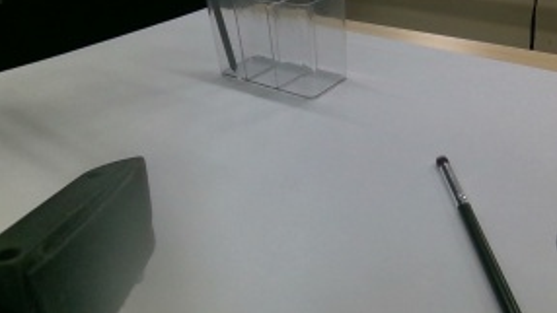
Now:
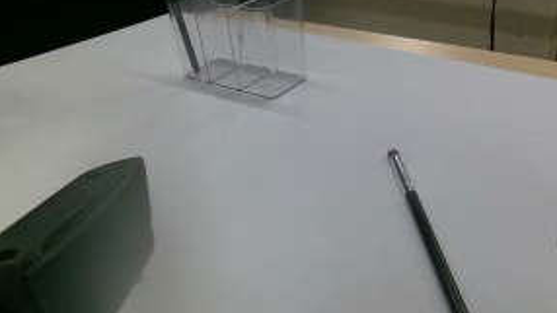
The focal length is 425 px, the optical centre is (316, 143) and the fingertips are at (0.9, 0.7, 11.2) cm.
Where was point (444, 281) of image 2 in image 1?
[507, 309]
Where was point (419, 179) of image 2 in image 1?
[472, 190]
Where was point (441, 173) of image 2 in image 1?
[494, 184]
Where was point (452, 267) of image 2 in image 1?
[515, 293]
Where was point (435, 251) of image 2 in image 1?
[494, 272]
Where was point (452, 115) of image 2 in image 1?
[503, 120]
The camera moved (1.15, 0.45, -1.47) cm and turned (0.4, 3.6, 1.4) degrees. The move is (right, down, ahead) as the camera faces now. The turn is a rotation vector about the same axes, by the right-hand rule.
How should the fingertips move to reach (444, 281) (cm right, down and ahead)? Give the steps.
Match in image 1: (507, 309)
Lens distortion: small
Corrected for the turn = (507, 309) rotated by (-0.4, -3.6, -1.4) degrees = (480, 304)
Disparity in x = 480 - 444 = 36 px
Pixels from centre = 480 - 316 = 164 px
Depth = (focal length * move right - pixels from centre * move ahead) / disparity = (425 * 1.15 - 164 * (-1.47)) / 36 = (488.75 - (-241.08)) / 36 = 729.83 / 36 = 20.3 cm
Right of the camera = (x - centre x) * depth / focal length = (444 - 316) * 20.3 / 425 = 6.1 cm
Down from the camera = (y - centre y) * depth / focal length = (281 - 143) * 20.3 / 425 = 6.6 cm
Offset = (right, down, depth) - fingertips = (6.1, 6.6, 20.3) - (0.9, 0.7, 11.2) = (5.2, 5.9, 9.1) cm
Would closing now pinch that exact spot? no
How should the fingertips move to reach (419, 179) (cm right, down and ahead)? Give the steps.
Match in image 1: (472, 190)
Lens distortion: small
Corrected for the turn = (472, 190) rotated by (-0.4, -3.6, -1.4) degrees = (444, 189)
Disparity in x = 444 - 419 = 25 px
Pixels from centre = 444 - 316 = 128 px
Depth = (focal length * move right - pixels from centre * move ahead) / disparity = (425 * 1.15 - 128 * (-1.47)) / 25 = (488.75 - (-188.16)) / 25 = 676.91 / 25 = 27.1 cm
Right of the camera = (x - centre x) * depth / focal length = (419 - 316) * 27.1 / 425 = 6.6 cm
Down from the camera = (y - centre y) * depth / focal length = (179 - 143) * 27.1 / 425 = 2.3 cm
Offset = (right, down, depth) - fingertips = (6.6, 2.3, 27.1) - (0.9, 0.7, 11.2) = (5.7, 1.6, 15.9) cm
Would closing now pinch that exact spot? no
